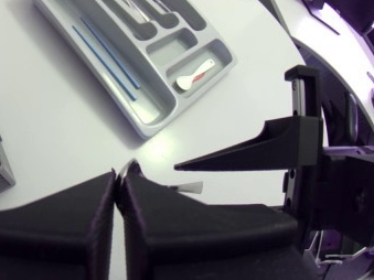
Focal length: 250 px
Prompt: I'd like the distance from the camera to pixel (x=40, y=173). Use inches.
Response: approximately 11.2 in

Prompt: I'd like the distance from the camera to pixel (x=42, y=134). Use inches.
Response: approximately 11.8 in

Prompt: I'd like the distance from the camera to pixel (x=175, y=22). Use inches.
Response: approximately 17.5 in

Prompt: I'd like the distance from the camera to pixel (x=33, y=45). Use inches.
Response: approximately 12.9 in

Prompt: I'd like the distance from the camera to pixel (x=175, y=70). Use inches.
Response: approximately 17.0 in

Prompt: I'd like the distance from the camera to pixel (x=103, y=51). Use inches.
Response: approximately 15.3 in

